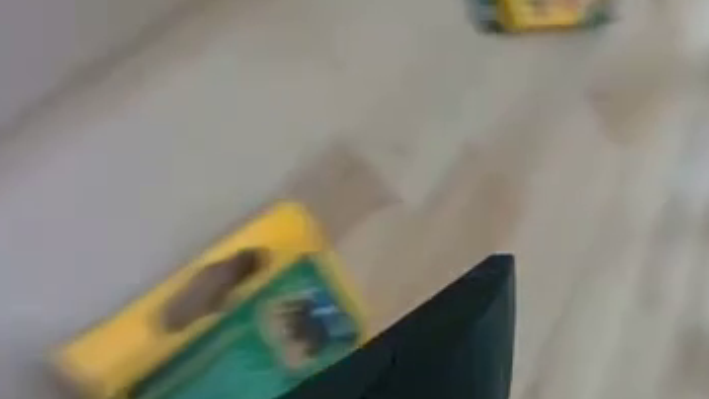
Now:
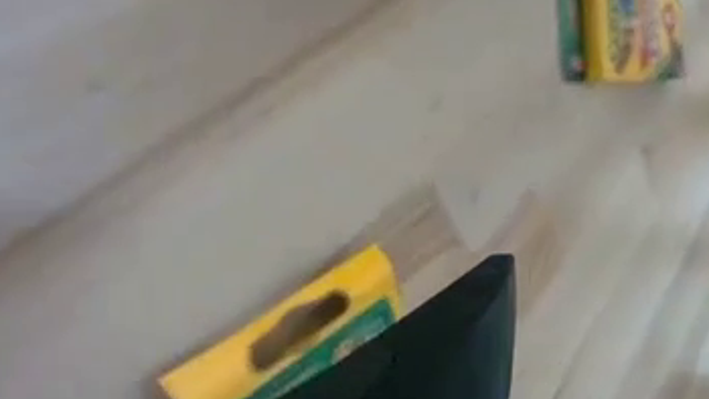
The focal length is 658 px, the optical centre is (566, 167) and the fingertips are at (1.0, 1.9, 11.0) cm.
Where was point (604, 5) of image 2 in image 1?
out of view
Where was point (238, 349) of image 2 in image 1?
[143, 314]
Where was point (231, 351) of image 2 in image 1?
[137, 317]
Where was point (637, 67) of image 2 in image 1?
[560, 12]
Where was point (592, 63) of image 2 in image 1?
[507, 14]
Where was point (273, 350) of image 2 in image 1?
[184, 312]
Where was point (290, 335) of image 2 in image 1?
[203, 296]
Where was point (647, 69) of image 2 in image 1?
[573, 13]
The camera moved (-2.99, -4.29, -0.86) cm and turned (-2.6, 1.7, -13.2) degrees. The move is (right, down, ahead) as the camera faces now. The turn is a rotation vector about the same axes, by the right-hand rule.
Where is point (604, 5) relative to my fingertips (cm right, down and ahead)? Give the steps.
In image 1: out of view, so can't triangulate
Depth ≈ 31.2 cm
Right of the camera = (x - centre x) · depth / focal length = (604 - 566) · 31.2 / 658 = 1.8 cm
Down from the camera = (y - centre y) · depth / focal length = (5 - 167) · 31.2 / 658 = -7.7 cm
From the fingertips = (right, down, depth) - fingertips = (1.8, -7.7, 31.2) - (1.0, 1.9, 11.0) = (0.8, -9.6, 20.2) cm
Between the fingers? no
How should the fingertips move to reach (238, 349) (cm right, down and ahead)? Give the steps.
In image 1: (143, 314)
Lens distortion: small
Without the rotation = (143, 314) rotated by (2.6, -1.7, 13.2) degrees = (98, 182)
Shift in y = 182 - 349 = -167 px
Pixels from centre = 182 - 167 = 15 px
Depth = (focal length · move down - pixels from centre · move ahead) / shift = (658 · (-4.29) - 15 · (-0.86)) / (-167) = (-2822.82 - (-12.9)) / (-167) = -2809.92 / (-167) = 16.8 cm
Right of the camera = (x - centre x) · depth / focal length = (238 - 566) · 16.8 / 658 = -8.4 cm
Down from the camera = (y - centre y) · depth / focal length = (349 - 167) · 16.8 / 658 = 4.6 cm
From the fingertips = (right, down, depth) - fingertips = (-8.4, 4.6, 16.8) - (1.0, 1.9, 11.0) = (-9.4, 2.7, 5.8) cm
Between the fingers? no
